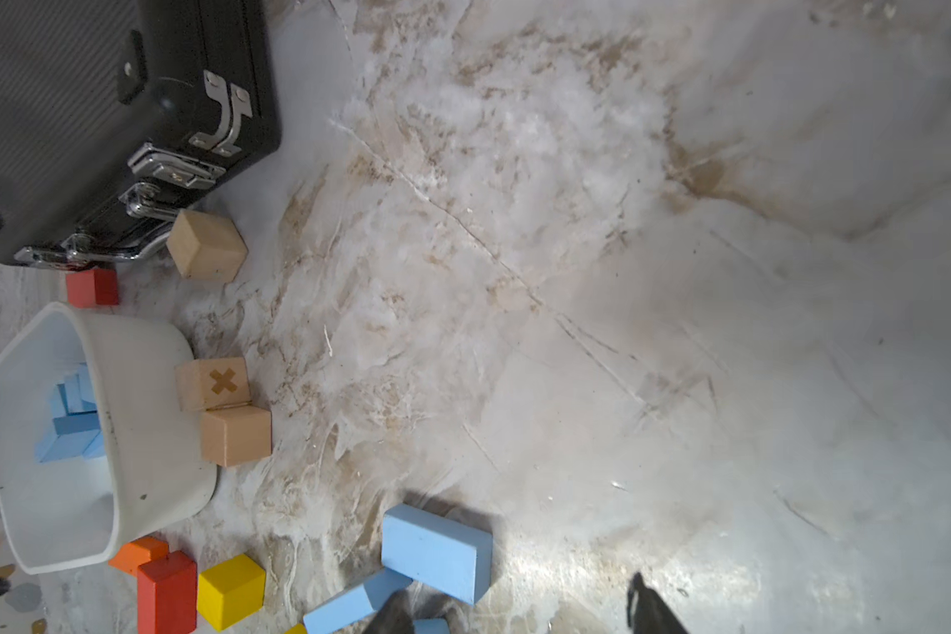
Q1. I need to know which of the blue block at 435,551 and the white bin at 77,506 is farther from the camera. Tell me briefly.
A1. The white bin is further away.

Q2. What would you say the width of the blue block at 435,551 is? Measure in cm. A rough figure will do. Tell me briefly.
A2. Roughly 3 cm.

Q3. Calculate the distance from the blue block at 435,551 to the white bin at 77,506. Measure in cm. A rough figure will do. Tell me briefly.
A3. Estimated: 43 cm.

